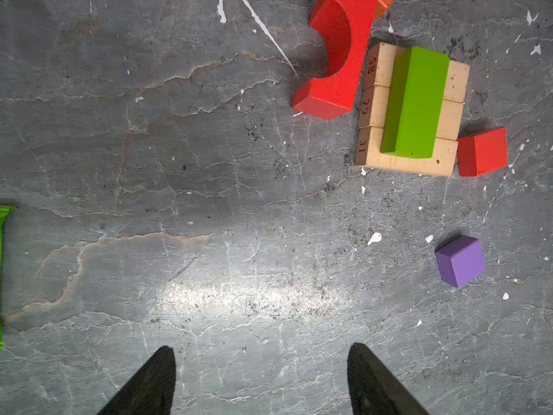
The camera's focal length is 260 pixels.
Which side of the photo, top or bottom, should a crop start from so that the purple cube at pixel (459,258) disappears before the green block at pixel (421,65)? bottom
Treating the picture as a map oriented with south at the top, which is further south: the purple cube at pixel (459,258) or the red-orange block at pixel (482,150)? the red-orange block
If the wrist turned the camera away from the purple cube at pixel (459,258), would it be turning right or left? left
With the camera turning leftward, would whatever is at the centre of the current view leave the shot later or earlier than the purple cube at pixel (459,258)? later
